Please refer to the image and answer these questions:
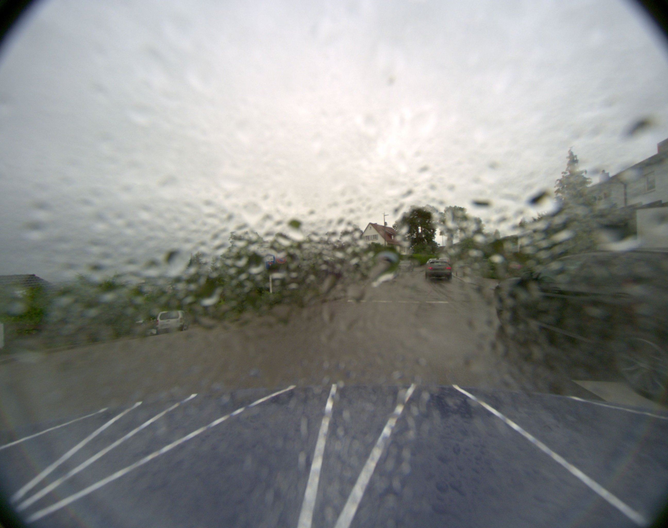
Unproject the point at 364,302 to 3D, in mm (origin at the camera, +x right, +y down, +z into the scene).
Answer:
(1243, 1506, 9852)

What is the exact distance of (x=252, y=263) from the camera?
396 inches

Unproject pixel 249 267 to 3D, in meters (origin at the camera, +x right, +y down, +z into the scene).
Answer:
(-3.68, 0.06, 10.01)

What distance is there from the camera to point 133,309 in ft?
54.7

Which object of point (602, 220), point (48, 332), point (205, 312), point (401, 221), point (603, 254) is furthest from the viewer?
point (401, 221)

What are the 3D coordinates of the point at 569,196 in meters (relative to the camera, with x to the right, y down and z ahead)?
(18.87, -5.66, 18.90)

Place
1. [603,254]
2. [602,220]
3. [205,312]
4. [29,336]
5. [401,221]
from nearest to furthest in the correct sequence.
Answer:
[29,336]
[603,254]
[602,220]
[205,312]
[401,221]

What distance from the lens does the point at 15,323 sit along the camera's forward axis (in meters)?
8.45

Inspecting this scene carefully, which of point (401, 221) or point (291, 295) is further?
point (401, 221)

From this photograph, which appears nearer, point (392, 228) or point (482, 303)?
point (482, 303)

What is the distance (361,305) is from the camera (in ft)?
30.4

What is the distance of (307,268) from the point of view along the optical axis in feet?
33.7

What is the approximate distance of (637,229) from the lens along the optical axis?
12402mm

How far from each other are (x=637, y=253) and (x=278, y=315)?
1865 cm

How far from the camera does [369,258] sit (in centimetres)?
2215

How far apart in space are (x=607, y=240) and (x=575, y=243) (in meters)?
4.25

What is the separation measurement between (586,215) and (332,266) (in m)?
18.3

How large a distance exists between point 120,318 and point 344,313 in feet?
56.8

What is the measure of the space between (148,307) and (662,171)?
38.3 meters

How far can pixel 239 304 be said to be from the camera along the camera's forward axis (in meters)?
9.92

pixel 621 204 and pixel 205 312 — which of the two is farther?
pixel 205 312

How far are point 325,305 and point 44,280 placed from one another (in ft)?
85.6

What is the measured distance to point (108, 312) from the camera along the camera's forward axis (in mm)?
14891
